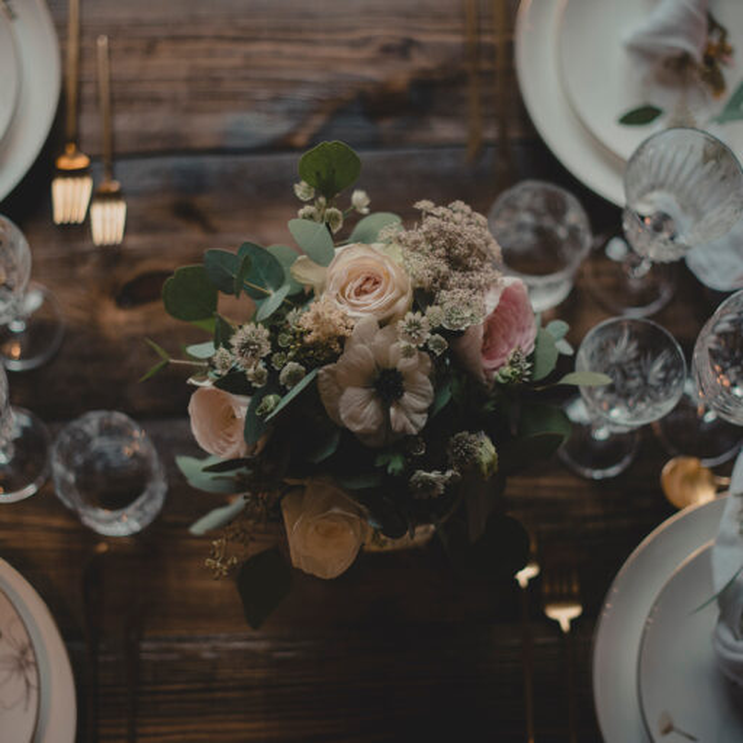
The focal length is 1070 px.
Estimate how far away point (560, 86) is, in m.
0.914
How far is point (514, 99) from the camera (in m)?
0.948
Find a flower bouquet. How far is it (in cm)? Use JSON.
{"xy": [359, 382], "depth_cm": 63.2}
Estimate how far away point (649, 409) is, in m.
0.884
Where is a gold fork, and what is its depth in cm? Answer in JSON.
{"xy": [108, 187], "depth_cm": 92.1}
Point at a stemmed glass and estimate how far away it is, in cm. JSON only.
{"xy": [624, 398], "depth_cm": 90.7}
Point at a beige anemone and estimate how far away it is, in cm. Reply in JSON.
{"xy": [378, 386], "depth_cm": 63.2}
